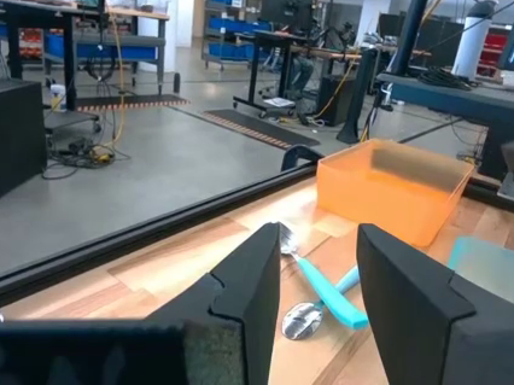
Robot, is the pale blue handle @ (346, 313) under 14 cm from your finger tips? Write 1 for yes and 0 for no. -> 0
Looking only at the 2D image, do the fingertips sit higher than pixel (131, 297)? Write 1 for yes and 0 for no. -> 1
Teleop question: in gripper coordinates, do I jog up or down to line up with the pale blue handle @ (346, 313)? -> down
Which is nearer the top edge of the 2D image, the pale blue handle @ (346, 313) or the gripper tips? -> the gripper tips
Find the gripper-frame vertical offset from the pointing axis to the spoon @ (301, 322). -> down 18.8 cm
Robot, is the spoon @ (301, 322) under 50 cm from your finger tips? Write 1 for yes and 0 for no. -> 1
